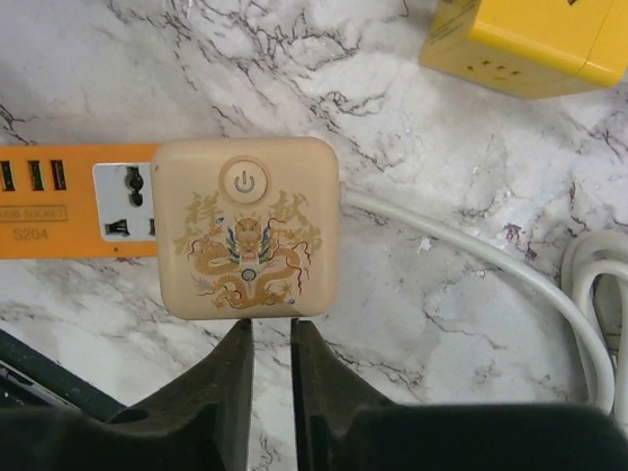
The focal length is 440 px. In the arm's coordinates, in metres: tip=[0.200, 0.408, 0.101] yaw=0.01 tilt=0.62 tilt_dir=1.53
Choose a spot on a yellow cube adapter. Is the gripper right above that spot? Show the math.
Yellow cube adapter: pixel (532, 50)
Spot straight below the gripper: (277, 269)
Error right in the image ≈ 0.092 m
Error up in the image ≈ 0.091 m
Image right, in the arm's axes = (cos(yaw), sin(yaw)) = (cos(0.01), sin(0.01)) = (1.000, 0.010)
Image up, in the arm's axes = (-sin(yaw), cos(yaw)) = (-0.010, 1.000)
Move = error right * image right + error up * image up = 0.092 * (1.000, 0.010) + 0.091 * (-0.010, 1.000) = (0.091, 0.092) m
New position = tip + move = (0.200, 0.408) + (0.091, 0.092) = (0.291, 0.500) m
Distance to move = sqrt(0.091^2 + 0.092^2) = 0.129 m
Lined up (within 0.02 m)? 0.129 >= 0.02, so no
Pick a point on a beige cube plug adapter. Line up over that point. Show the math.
Beige cube plug adapter: pixel (248, 207)
Spot straight below the gripper: (277, 269)
Error right in the image ≈ -0.007 m
Error up in the image ≈ 0.043 m
Image right, in the arm's axes = (cos(yaw), sin(yaw)) = (cos(0.01), sin(0.01)) = (1.000, 0.010)
Image up, in the arm's axes = (-sin(yaw), cos(yaw)) = (-0.010, 1.000)
Move = error right * image right + error up * image up = -0.007 * (1.000, 0.010) + 0.043 * (-0.010, 1.000) = (-0.007, 0.043) m
New position = tip + move = (0.200, 0.408) + (-0.007, 0.043) = (0.193, 0.451) m
Distance to move = sqrt((-0.007)^2 + 0.043^2) = 0.044 m
Already lined up (within 0.02 m)? 0.044 >= 0.02, so no
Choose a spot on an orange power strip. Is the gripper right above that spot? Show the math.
Orange power strip: pixel (30, 201)
Spot straight below the gripper: (277, 269)
Error right in the image ≈ -0.105 m
Error up in the image ≈ 0.041 m
Image right, in the arm's axes = (cos(yaw), sin(yaw)) = (cos(0.01), sin(0.01)) = (1.000, 0.010)
Image up, in the arm's axes = (-sin(yaw), cos(yaw)) = (-0.010, 1.000)
Move = error right * image right + error up * image up = -0.105 * (1.000, 0.010) + 0.041 * (-0.010, 1.000) = (-0.105, 0.040) m
New position = tip + move = (0.200, 0.408) + (-0.105, 0.040) = (0.095, 0.448) m
Distance to move = sqrt((-0.105)^2 + 0.040^2) = 0.112 m
Lined up (within 0.02 m)? 0.112 >= 0.02, so no
